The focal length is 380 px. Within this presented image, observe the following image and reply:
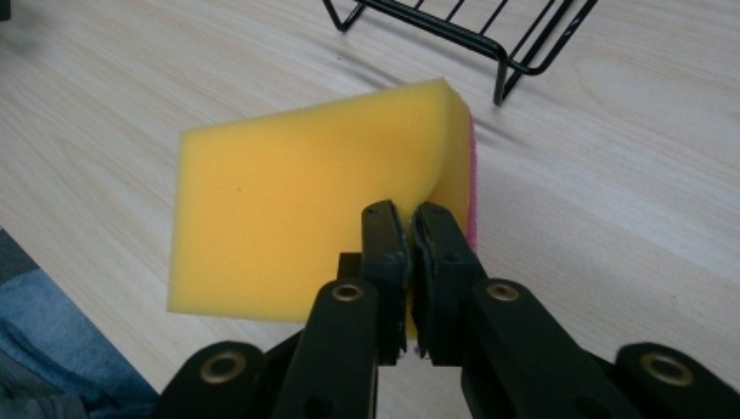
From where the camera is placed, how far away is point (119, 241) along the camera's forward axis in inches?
9.05

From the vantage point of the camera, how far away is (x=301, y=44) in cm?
23.9

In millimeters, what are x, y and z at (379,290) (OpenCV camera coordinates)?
(2, 17, 77)

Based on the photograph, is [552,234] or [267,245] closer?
[267,245]

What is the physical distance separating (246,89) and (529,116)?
0.550 feet

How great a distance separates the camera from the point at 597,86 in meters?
0.186

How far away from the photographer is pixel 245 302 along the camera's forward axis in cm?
13.5

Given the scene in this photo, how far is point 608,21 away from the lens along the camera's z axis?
0.638ft

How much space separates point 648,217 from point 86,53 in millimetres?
381

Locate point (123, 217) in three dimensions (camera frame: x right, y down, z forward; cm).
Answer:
(-15.3, 0.5, 23.4)

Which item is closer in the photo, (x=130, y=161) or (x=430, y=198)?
(x=430, y=198)

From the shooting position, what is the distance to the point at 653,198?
0.545 ft

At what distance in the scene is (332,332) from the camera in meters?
0.061

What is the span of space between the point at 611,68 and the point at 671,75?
25 millimetres

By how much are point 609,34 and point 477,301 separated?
0.633 feet

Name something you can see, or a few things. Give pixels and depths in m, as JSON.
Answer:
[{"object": "thick yellow foam sponge", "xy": [306, 217], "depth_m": 0.127}]

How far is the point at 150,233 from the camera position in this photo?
0.226 m

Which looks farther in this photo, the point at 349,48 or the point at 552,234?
the point at 349,48
